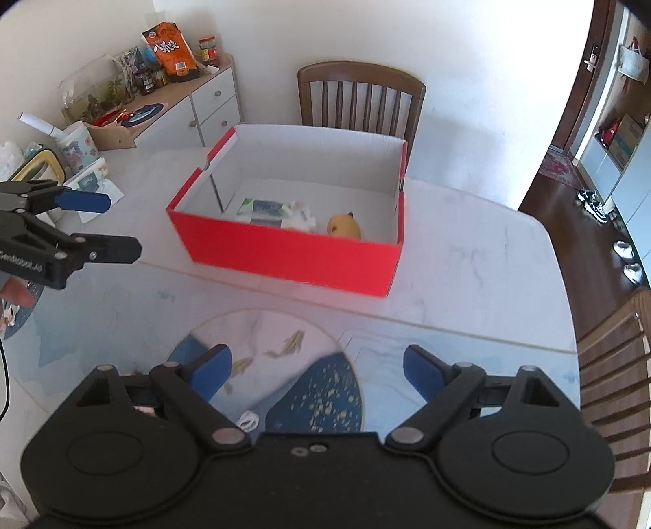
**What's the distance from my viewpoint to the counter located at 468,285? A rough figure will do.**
Depth: 39 cm.

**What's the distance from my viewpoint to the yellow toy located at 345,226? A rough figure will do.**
Depth: 39 cm.

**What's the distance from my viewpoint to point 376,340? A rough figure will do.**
Depth: 35 cm.

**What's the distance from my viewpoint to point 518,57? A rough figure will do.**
Depth: 64 cm.

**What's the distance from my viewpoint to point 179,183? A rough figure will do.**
Depth: 53 cm.

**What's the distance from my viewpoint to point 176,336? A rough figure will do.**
Depth: 35 cm.

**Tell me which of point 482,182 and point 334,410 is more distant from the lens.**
Looks like point 482,182.

